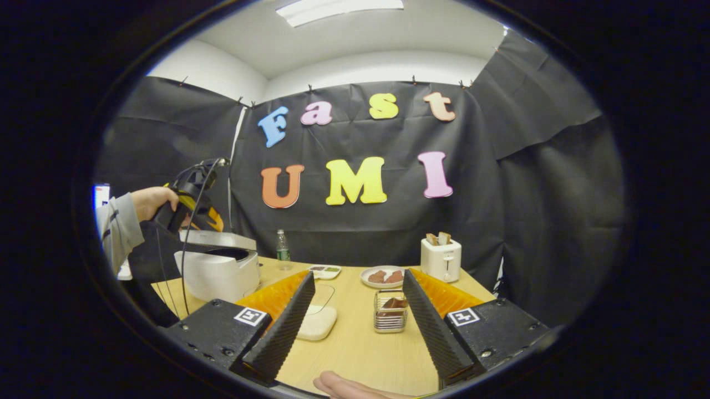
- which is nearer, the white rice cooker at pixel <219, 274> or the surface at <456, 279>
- the white rice cooker at pixel <219, 274>
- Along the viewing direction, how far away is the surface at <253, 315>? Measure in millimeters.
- 62 mm
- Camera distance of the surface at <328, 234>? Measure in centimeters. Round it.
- 102 cm
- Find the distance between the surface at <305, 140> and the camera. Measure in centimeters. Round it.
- 111 cm
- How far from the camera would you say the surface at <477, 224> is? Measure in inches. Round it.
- 33 in
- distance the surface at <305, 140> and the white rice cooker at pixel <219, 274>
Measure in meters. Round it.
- 1.06 m
